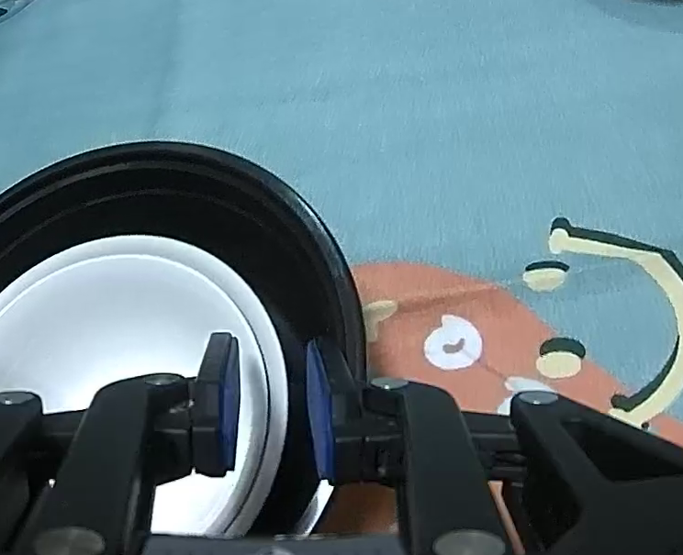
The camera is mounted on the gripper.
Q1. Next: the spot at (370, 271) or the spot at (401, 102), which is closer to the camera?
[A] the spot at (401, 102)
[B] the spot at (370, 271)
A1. B

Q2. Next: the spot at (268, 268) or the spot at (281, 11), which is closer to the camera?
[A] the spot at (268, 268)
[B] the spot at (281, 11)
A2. A

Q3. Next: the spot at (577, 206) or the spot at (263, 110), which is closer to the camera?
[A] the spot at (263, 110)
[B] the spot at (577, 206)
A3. B

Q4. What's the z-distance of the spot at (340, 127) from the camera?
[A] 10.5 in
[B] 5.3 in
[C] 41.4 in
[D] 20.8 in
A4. A

